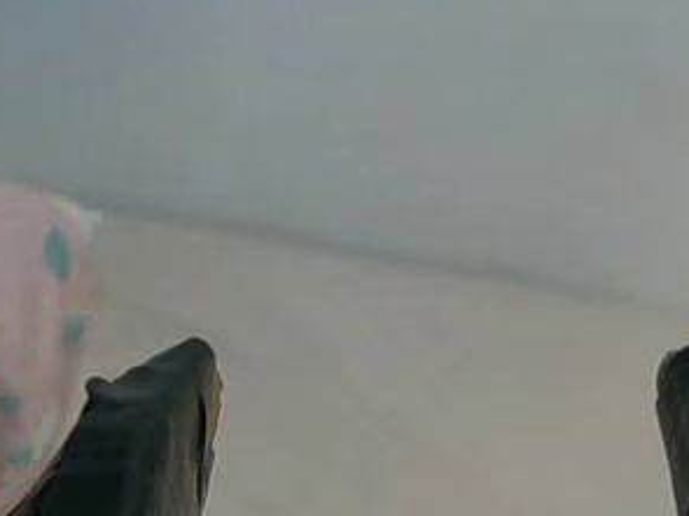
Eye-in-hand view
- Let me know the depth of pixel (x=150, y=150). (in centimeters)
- 89.9 centimeters
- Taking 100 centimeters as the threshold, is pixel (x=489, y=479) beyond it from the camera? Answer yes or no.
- no
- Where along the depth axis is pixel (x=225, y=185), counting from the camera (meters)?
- 0.914 meters
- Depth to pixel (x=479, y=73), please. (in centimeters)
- 89.4 centimeters
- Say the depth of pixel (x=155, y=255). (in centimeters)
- 82.1 centimeters
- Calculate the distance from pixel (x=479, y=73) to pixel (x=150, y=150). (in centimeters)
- 32.0 centimeters
